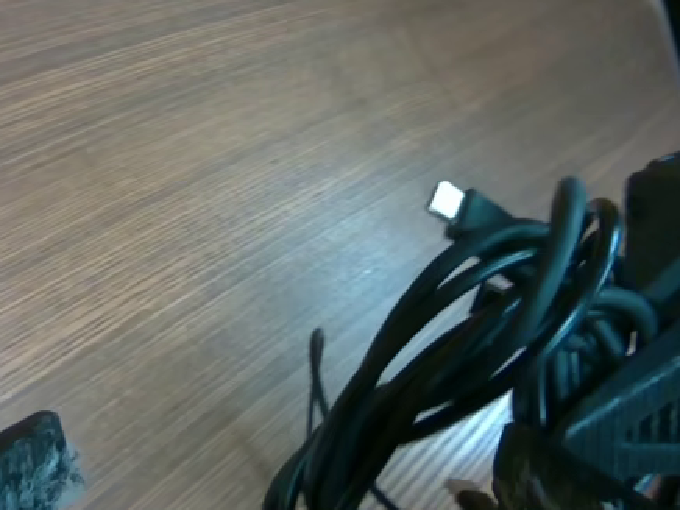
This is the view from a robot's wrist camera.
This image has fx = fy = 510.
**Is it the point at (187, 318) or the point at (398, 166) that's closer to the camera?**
The point at (187, 318) is in front.

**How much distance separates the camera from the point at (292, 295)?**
I'd say 0.323 m.

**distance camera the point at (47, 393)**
Its depth is about 0.236 m.

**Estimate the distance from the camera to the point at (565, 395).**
I'd say 0.116 m.

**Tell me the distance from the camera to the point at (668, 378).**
Its depth is about 0.113 m.

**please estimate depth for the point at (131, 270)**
About 0.276 m.

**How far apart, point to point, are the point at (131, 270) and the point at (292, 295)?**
Around 0.100 m.

